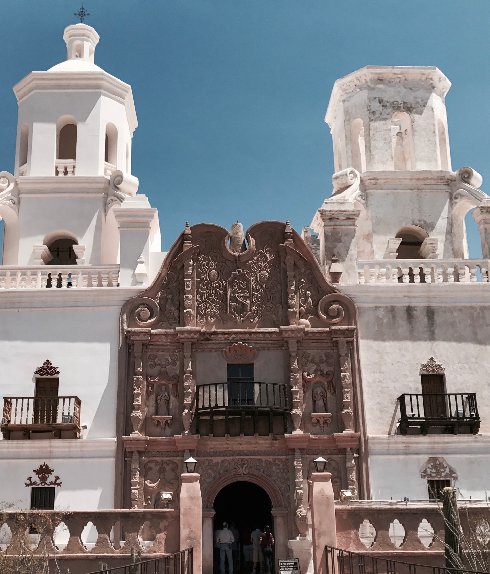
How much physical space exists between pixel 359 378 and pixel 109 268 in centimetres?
839

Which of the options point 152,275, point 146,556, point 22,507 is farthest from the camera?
point 152,275

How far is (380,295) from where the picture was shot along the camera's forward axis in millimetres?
26210

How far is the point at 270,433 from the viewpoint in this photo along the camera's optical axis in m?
24.8

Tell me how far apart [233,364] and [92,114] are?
34.8 ft

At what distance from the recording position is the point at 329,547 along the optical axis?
57.8ft

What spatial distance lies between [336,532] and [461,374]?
9157 mm

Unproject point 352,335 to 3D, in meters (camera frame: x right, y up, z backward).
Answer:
(3.23, -1.46, -25.79)

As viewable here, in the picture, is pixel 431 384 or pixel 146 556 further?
pixel 431 384

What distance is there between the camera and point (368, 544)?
2181 centimetres

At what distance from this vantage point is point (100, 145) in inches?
1162

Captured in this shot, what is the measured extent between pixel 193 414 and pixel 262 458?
2361mm

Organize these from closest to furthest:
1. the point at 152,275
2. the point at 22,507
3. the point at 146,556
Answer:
the point at 146,556 < the point at 22,507 < the point at 152,275

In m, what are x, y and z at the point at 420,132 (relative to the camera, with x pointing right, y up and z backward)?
(6.15, 5.43, -29.98)

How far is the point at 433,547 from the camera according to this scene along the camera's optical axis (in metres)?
18.8

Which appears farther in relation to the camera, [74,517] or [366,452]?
[366,452]

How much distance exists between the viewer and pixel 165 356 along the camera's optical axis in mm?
25561

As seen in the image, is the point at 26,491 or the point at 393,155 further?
the point at 393,155

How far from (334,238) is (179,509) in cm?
1145

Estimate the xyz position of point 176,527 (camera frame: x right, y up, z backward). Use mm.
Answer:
(-1478, -5174, -18321)

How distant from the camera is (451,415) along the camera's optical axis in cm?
2504

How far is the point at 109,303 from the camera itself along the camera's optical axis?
84.5 ft

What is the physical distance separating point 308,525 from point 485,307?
856 cm
